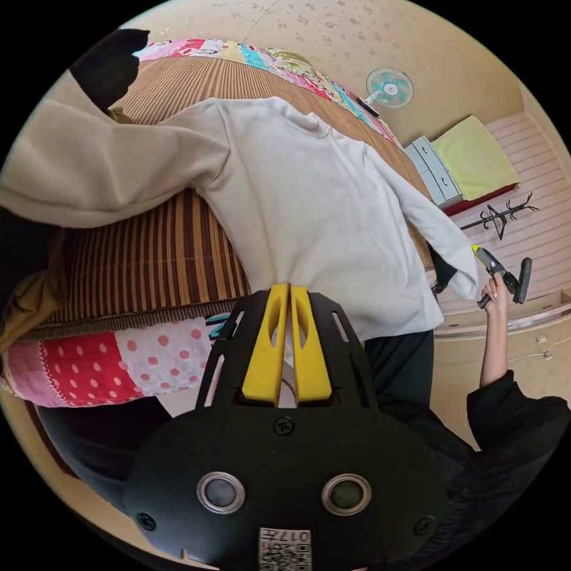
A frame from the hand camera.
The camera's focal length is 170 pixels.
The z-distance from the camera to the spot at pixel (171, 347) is 23.0 cm.
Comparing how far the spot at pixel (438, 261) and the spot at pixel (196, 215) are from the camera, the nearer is the spot at pixel (196, 215).
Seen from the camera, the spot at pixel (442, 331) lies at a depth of 234.5 cm.
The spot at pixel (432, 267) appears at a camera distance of 88.4 cm.
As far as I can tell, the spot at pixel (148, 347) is 21.0 cm from the camera.
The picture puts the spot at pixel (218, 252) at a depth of 28.2 cm.
